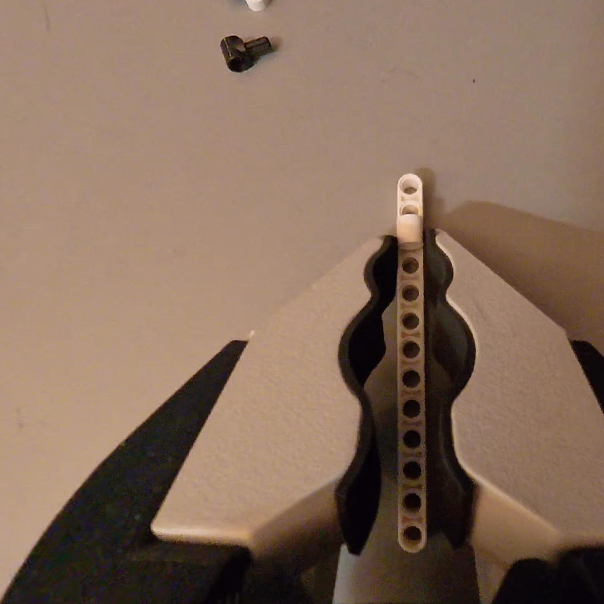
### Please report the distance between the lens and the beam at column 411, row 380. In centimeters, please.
Roughly 13.6cm

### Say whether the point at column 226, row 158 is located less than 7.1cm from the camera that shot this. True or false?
False

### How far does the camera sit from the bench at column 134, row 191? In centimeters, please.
Roughly 17.3cm

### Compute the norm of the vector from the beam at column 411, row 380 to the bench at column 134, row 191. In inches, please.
Roughly 4.1in

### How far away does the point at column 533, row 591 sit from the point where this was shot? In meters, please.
Roughly 0.053m

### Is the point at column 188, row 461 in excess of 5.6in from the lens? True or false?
False

